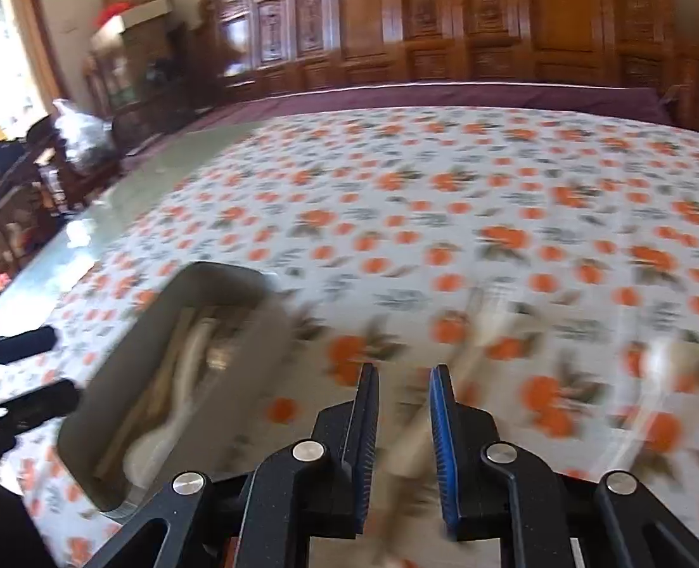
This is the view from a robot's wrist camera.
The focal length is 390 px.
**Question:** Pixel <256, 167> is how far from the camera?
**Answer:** ~607 millimeters

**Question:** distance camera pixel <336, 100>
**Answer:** ~1210 millimeters

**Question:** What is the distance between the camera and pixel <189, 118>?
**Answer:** ~1715 millimeters

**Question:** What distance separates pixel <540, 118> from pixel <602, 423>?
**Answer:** ~486 millimeters

